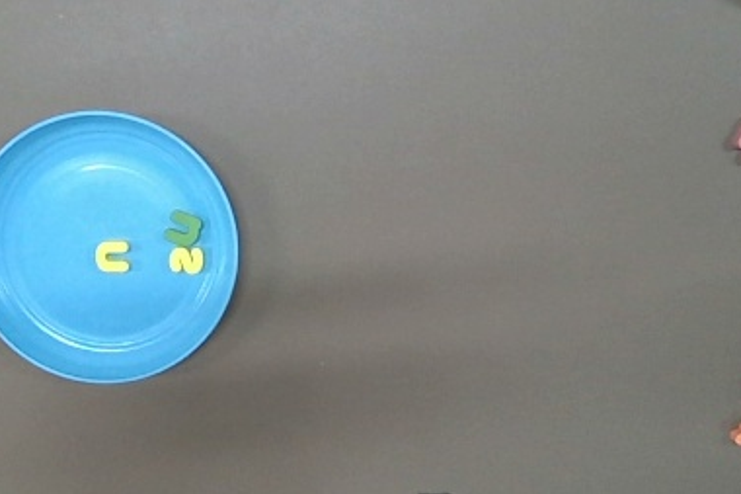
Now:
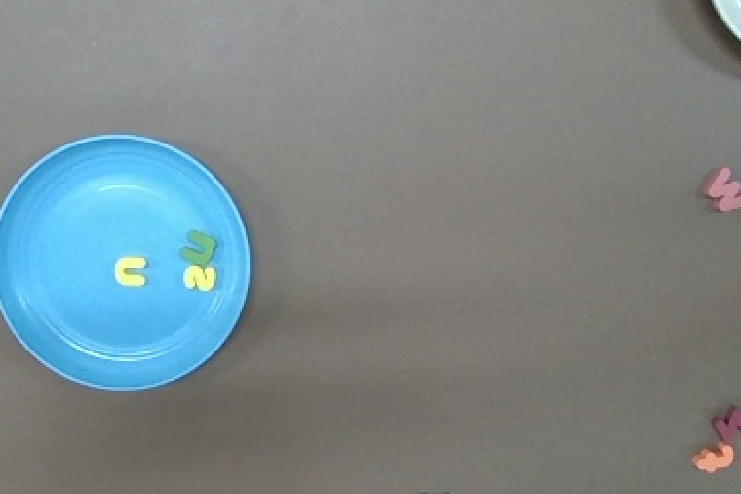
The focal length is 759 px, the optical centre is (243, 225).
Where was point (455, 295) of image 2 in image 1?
[462, 268]
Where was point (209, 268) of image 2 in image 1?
[196, 250]
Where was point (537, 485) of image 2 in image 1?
[560, 468]
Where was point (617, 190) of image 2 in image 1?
[635, 146]
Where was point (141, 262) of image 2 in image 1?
[123, 247]
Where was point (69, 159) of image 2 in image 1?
[40, 139]
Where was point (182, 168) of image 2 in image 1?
[161, 144]
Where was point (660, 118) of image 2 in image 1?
[680, 64]
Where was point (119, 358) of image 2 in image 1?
[106, 349]
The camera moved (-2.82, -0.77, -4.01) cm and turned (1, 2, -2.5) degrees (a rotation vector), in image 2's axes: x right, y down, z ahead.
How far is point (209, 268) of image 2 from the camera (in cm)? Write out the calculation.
Same point in image 1: (196, 250)
Lens distortion: small
Corrected for the turn = (196, 250) rotated by (-1, -2, 2.5) degrees = (168, 261)
Disparity in x = 168 - 209 = -41 px
Pixels from centre = 168 - 243 = -75 px
Depth = (focal length * move right - pixels from centre * move ahead) / disparity = (759 * (-2.82) - (-75) * (-4.01)) / (-41) = (-2140.38 - 300.75) / (-41) = -2441.13 / (-41) = 59.5 cm
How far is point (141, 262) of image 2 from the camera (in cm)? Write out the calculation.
Same point in image 1: (123, 247)
Lens distortion: small
Corrected for the turn = (123, 247) rotated by (-1, -2, 2.5) degrees = (94, 255)
Disparity in x = 94 - 141 = -47 px
Pixels from centre = 94 - 243 = -149 px
Depth = (focal length * move right - pixels from centre * move ahead) / disparity = (759 * (-2.82) - (-149) * (-4.01)) / (-47) = (-2140.38 - 597.49) / (-47) = -2737.87 / (-47) = 58.3 cm
